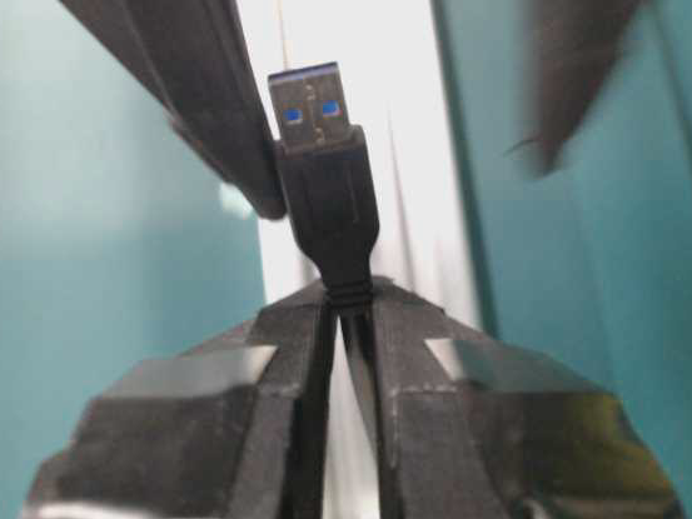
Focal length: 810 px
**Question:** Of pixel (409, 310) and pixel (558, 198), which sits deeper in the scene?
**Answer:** Looks like pixel (558, 198).

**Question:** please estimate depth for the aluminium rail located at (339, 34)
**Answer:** Close to 269 mm.

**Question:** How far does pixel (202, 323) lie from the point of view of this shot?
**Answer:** 266 mm.

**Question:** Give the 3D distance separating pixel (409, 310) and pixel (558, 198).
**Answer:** Straight line: 162 mm.

